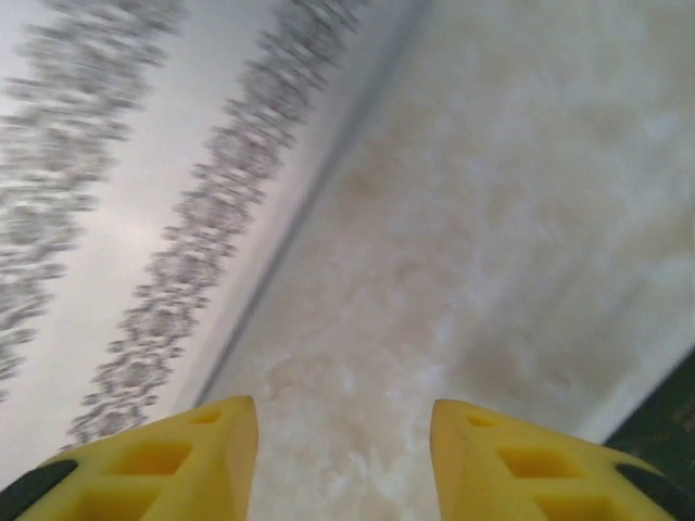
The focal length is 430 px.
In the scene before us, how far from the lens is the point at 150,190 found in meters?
0.342

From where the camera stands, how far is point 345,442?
330 millimetres

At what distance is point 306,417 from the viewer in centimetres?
36.0

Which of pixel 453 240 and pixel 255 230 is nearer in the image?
pixel 453 240

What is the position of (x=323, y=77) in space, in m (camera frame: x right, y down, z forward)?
(-0.016, -0.170, 0.388)

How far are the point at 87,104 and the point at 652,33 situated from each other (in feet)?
1.209

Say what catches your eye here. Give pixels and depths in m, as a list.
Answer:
- patterned wall (98,217): 0.327 m

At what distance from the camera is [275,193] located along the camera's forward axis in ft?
1.362

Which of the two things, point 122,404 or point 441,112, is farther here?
point 122,404

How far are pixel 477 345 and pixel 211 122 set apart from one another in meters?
0.267

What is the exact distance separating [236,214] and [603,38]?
314 mm

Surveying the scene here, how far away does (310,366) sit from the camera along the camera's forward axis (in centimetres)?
37.0

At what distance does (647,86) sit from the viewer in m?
0.255

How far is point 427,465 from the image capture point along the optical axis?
0.939ft

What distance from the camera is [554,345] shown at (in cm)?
25.5

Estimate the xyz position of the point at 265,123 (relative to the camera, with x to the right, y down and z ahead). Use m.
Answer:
(-0.066, -0.124, 0.376)

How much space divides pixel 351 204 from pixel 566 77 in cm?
18.8

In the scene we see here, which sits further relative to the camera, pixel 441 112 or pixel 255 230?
pixel 255 230
